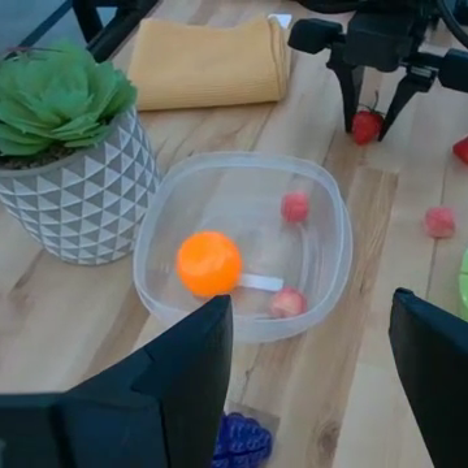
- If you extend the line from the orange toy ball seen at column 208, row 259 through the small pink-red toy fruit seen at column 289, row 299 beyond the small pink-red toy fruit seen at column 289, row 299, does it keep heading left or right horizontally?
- Right
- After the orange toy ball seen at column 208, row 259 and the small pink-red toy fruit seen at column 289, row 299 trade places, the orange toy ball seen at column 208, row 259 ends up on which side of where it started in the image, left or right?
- Right
